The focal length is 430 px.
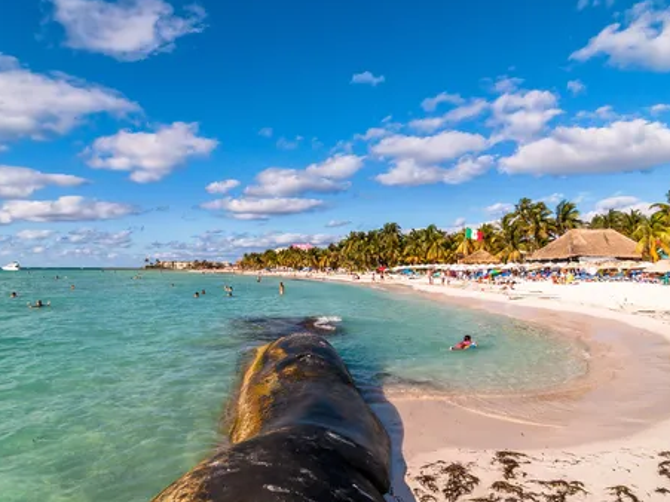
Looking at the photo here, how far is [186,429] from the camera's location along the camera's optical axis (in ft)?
29.5

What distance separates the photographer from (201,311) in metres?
34.3

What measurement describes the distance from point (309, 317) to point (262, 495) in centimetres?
2607

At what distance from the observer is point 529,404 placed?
1004 centimetres

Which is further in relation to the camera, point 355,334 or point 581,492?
point 355,334

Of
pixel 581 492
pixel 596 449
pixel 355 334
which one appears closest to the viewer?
pixel 581 492

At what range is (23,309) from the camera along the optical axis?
3516 centimetres

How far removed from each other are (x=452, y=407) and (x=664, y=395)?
5.31m

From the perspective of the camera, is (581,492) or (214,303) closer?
(581,492)

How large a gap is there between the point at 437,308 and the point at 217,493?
3304 cm

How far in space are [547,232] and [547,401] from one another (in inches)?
2575

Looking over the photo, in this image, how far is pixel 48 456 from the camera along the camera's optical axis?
7784mm

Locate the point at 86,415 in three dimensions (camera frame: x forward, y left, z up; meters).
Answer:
(9.96, 5.69, -3.79)

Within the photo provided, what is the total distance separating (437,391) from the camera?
37.6 ft

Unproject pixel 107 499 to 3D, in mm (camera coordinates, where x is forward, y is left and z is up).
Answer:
(6329, 3335, -3667)

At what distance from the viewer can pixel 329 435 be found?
18.2ft

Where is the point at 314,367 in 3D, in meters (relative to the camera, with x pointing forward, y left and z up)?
(9.67, 0.46, -2.63)

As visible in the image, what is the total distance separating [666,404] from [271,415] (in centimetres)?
895

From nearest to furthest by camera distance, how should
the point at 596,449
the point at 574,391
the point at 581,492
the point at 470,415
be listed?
the point at 581,492
the point at 596,449
the point at 470,415
the point at 574,391

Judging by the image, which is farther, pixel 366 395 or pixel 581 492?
pixel 366 395

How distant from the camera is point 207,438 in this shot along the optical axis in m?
8.48

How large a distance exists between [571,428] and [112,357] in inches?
601

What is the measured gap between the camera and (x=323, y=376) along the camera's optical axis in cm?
921
